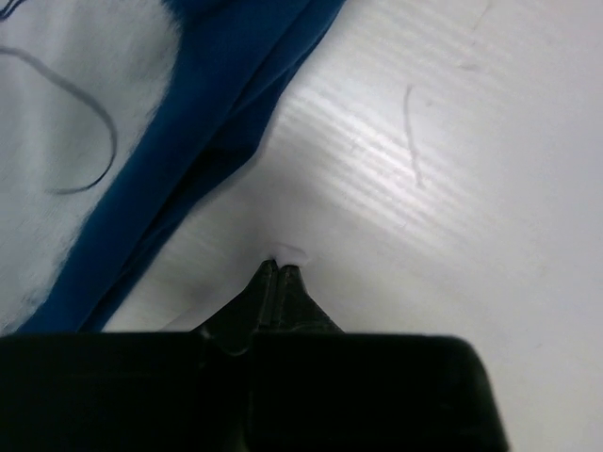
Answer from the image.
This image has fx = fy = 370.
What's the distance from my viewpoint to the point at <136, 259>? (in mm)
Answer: Around 130 mm.
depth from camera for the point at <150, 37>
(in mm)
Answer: I'd say 97 mm.
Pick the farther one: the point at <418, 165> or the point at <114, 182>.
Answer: The more distant is the point at <418, 165>.
